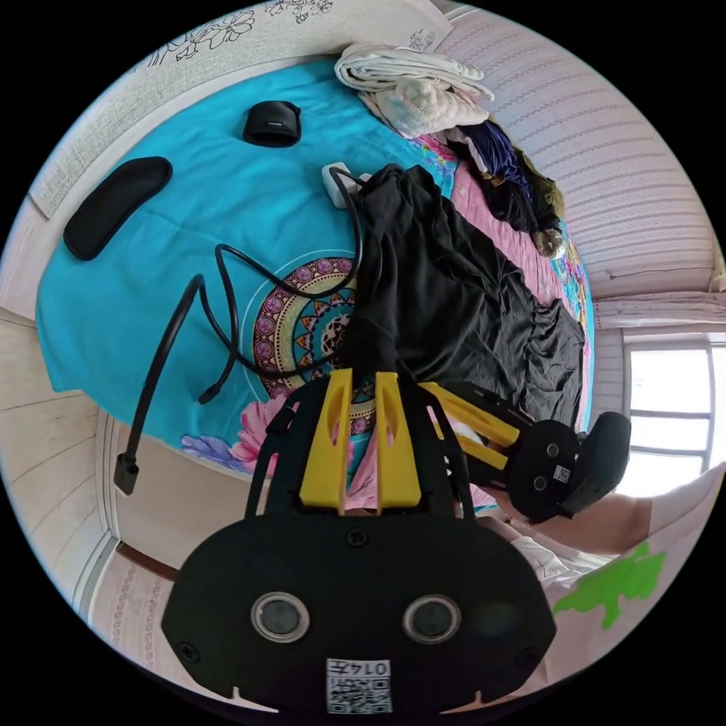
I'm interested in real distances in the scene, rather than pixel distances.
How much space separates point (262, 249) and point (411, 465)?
0.261 metres

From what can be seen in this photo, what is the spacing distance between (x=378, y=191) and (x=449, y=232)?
174 millimetres

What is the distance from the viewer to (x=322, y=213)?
238 millimetres

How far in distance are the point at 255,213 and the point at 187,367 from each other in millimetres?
199

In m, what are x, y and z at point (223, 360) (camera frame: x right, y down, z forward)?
(-0.155, -0.010, 0.197)

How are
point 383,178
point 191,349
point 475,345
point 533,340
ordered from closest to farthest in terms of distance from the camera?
point 191,349, point 383,178, point 475,345, point 533,340

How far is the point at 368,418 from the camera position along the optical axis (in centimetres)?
27.0

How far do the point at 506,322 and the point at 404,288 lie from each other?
29.1 cm

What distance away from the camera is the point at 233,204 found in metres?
0.181

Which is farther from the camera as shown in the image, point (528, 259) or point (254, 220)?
point (528, 259)

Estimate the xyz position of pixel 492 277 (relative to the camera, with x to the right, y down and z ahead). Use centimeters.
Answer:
(26.6, -19.6, 38.0)

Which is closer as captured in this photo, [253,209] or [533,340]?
[253,209]

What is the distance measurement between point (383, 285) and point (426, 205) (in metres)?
0.218

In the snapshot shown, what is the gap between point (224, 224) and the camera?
18.1cm

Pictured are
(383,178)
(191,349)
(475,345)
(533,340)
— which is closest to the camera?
(191,349)

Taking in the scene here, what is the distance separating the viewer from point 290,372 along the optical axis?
22.9 cm

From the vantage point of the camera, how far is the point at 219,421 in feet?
0.653

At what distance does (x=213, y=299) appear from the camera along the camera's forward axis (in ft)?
0.614

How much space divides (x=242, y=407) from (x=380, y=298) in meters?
0.208

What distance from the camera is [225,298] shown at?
0.194m

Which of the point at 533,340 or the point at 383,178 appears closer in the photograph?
the point at 383,178

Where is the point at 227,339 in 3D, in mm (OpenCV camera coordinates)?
(-149, -31, 195)

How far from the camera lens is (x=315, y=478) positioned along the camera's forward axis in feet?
0.217
